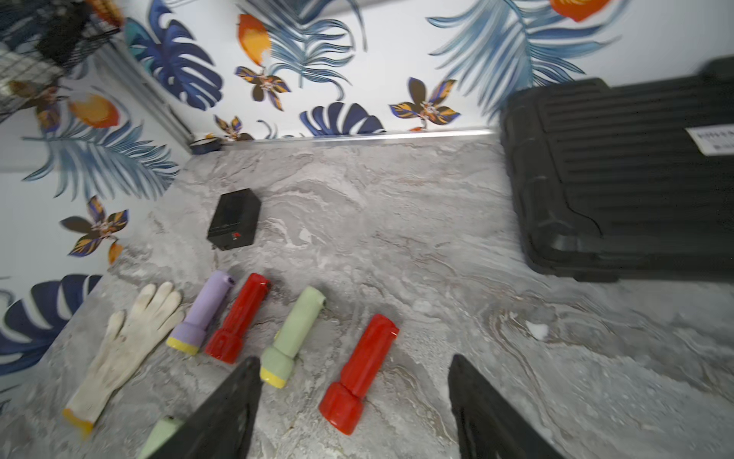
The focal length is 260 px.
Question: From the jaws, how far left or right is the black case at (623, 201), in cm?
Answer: right by 28.1 cm

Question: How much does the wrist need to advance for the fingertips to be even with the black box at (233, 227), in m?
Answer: 0.349 m

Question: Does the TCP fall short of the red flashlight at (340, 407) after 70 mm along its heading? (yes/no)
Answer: yes

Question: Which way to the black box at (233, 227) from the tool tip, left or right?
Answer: left

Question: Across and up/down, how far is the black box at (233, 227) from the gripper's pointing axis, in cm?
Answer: left by 22.4 cm and down by 12.2 cm

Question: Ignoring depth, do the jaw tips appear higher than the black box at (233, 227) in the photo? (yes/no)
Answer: no

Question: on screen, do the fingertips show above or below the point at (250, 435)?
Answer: above

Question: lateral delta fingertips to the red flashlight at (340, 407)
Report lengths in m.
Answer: left by 0.018 m

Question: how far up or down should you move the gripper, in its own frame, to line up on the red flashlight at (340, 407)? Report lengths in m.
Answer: down by 0.199 m

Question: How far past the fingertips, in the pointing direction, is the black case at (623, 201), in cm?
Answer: 19.3 cm

